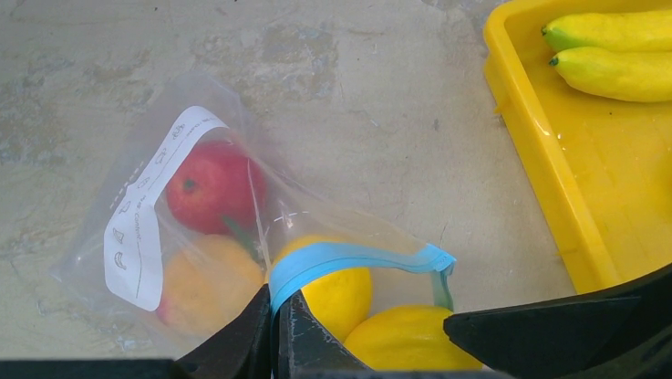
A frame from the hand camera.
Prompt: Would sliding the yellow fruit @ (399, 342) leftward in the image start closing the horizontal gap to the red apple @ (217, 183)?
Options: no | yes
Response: yes

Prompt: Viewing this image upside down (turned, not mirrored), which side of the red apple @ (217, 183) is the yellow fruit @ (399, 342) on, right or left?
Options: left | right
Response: left

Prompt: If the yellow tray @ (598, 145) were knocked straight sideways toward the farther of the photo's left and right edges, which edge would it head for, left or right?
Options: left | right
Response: left

